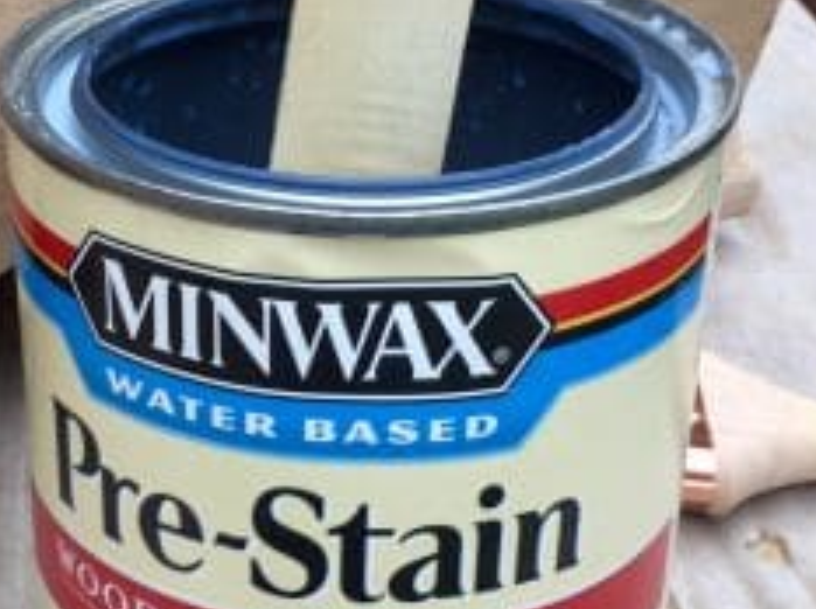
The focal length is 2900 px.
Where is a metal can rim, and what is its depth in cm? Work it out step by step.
Position in the image: (376, 208)
Edges: (5, 103), (733, 117)
Apparent size = √((733 - 5)² + (117 - 103)²) = 728 px
Actual size ≈ 11.0 cm
Depth = focal length · actual size / apparent size = 2900 · 11.0 / 728 = 43.8 cm
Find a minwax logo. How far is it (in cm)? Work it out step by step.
Position in the image: (309, 327)
Edges: (82, 306), (534, 348)
Apparent size = √((534 - 82)² + (348 - 306)²) = 454 px
Actual size ≈ 6.5 cm
Depth = focal length · actual size / apparent size = 2900 · 6.5 / 454 = 41.5 cm
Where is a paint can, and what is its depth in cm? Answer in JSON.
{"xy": [358, 446], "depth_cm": 42.3}
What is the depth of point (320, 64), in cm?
44.9
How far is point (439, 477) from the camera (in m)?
0.425
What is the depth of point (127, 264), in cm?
42.3
